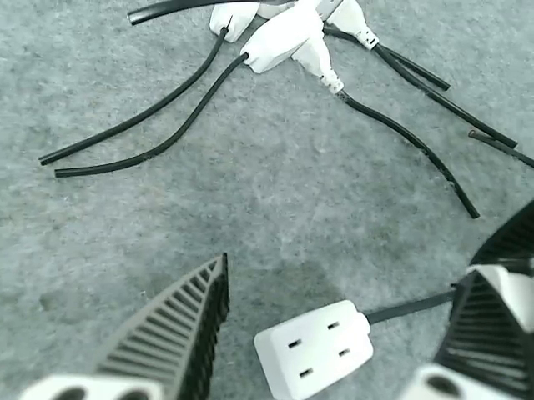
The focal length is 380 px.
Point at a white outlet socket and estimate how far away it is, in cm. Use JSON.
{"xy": [314, 349], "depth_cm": 16.0}
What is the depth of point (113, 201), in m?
0.18
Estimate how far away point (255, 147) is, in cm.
21.9
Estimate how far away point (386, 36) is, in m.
0.30
